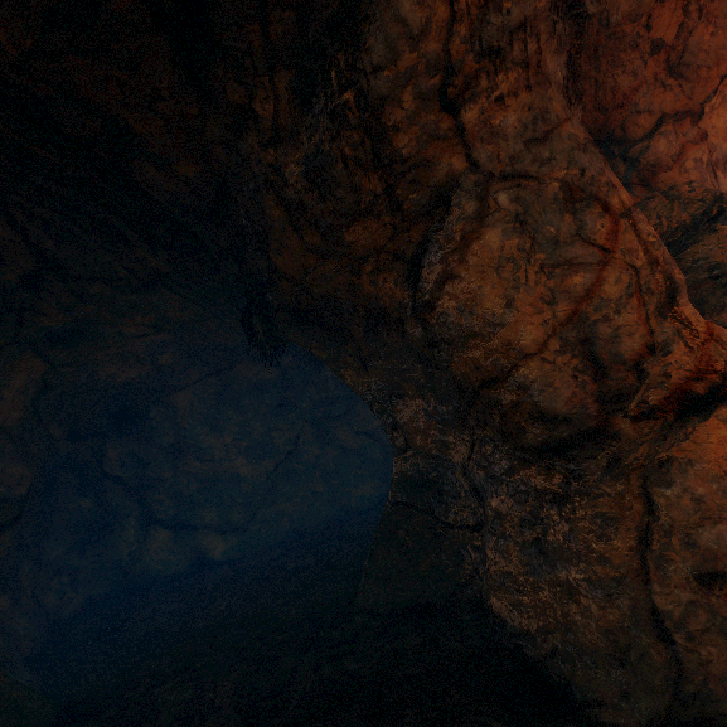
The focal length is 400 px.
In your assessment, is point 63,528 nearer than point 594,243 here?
No

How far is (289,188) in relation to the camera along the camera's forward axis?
10.8 ft

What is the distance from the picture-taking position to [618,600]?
7.30 feet

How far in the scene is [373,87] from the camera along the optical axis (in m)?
2.41

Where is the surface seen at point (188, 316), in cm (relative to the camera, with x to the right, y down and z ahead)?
(-318, -84, 725)

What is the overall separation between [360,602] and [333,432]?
20.9 ft

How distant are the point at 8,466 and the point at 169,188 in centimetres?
521

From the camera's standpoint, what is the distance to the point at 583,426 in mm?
2619

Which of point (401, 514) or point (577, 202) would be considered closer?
point (577, 202)

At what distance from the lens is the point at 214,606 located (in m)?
5.82

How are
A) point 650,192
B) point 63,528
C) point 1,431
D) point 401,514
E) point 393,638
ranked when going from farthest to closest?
point 63,528, point 1,431, point 401,514, point 650,192, point 393,638

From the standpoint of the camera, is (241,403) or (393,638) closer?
(393,638)

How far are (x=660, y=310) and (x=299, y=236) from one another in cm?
274

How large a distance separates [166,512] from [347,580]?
5627 mm

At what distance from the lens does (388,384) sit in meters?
5.03

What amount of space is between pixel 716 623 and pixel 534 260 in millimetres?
2182

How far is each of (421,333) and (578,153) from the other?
1587 millimetres

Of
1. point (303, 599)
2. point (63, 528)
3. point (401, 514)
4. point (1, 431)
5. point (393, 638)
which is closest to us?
point (393, 638)

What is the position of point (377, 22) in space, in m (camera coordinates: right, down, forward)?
(0.08, -1.93, 2.29)

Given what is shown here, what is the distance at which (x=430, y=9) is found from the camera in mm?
2259

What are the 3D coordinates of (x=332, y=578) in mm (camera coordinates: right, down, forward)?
(-431, 2896, 5413)

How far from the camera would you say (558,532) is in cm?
271

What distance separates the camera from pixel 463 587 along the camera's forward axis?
3.71 metres
